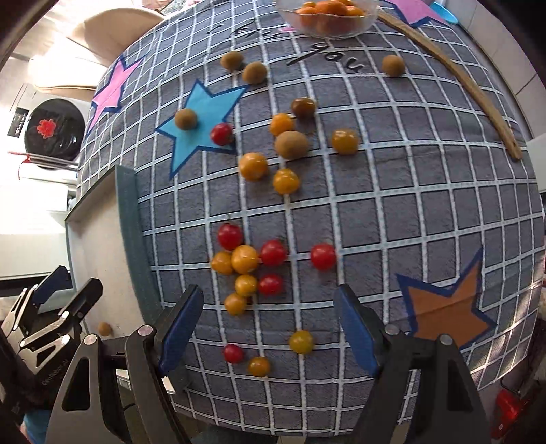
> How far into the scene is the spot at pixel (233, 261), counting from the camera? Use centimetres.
The depth is 17.3cm.
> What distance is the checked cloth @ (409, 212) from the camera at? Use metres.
Around 0.148m.
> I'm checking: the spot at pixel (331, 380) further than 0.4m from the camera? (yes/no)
no
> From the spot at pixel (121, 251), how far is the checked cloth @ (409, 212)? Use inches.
roughly 13.3in
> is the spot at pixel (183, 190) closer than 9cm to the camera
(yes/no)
no
